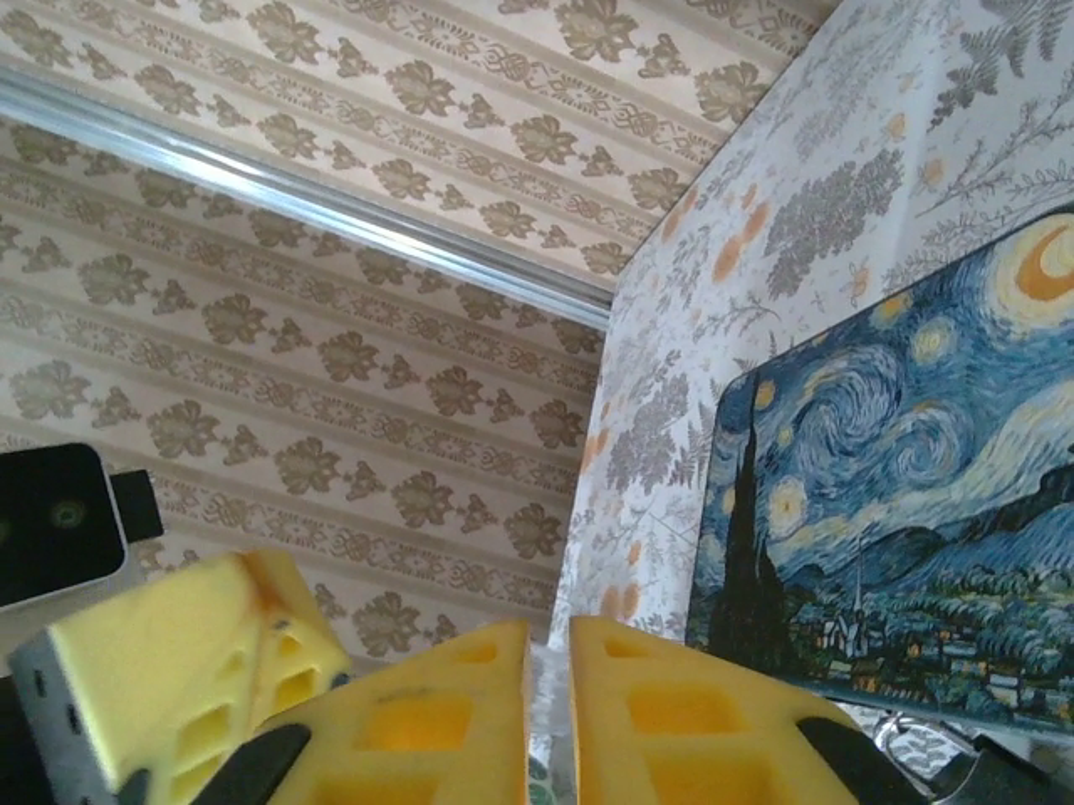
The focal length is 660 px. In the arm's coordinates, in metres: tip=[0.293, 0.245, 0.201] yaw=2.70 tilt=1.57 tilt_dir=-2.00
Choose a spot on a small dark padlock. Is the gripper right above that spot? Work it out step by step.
Small dark padlock: at (985, 775)
Going straight down, the gripper lands: right of the picture
Gap right in the picture ≈ -0.054 m
Gap up in the picture ≈ 0.053 m
Picture right, in the arm's axes = (cos(yaw), sin(yaw)) = (cos(2.70), sin(2.70)) = (-0.904, 0.427)
Picture up, in the arm's axes = (-sin(yaw), cos(yaw)) = (-0.427, -0.904)
Move = gap right × picture right + gap up × picture up = -0.054 × (-0.904, 0.427) + 0.053 × (-0.427, -0.904) = (0.026, -0.071) m
New position = tip + move = (0.293, 0.245) + (0.026, -0.071) = (0.319, 0.174) m
Distance to move = √(0.026² + (-0.071)²) = 0.076 m
Lined up (within 0.02 m)? 0.076 ≥ 0.02, so no
